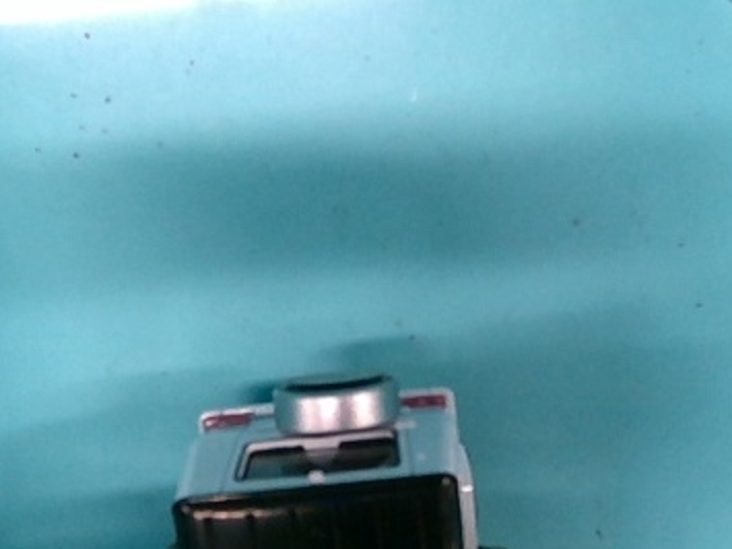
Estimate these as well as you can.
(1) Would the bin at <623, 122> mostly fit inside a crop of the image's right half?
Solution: yes
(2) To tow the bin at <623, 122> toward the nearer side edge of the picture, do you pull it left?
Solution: no
